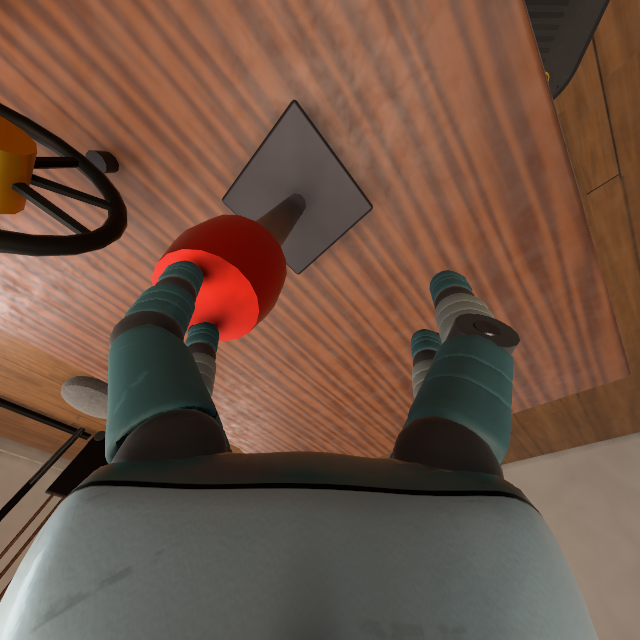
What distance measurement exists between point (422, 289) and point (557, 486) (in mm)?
3154

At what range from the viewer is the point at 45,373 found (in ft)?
7.10

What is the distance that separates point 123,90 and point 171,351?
58.8cm

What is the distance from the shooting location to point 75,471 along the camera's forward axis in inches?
99.14

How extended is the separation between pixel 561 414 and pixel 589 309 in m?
2.25

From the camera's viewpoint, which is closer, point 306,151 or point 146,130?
point 306,151

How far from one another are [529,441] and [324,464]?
10.891 feet

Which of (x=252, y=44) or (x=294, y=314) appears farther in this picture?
(x=294, y=314)

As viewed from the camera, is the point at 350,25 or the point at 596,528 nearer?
the point at 350,25

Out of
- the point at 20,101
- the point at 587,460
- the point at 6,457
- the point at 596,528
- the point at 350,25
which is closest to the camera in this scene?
the point at 350,25

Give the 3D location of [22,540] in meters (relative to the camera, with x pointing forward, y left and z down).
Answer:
(2.791, 3.646, 2.702)

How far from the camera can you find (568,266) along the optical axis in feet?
1.65

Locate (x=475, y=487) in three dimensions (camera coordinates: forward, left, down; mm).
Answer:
(32, -22, 24)

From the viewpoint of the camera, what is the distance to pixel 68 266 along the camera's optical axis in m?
0.58

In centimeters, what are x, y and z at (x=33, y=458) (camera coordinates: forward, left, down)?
(312.1, 392.6, 189.8)

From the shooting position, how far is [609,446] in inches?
85.03

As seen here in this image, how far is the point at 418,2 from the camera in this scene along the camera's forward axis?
0.31 m

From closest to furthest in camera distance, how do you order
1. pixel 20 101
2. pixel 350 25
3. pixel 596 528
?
pixel 350 25 → pixel 20 101 → pixel 596 528

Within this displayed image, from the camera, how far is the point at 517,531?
0.093 ft

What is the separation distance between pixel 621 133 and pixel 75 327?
7.160 feet

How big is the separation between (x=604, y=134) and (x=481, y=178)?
1.16m

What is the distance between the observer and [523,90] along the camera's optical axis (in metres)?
0.35

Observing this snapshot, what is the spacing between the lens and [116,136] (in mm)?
420
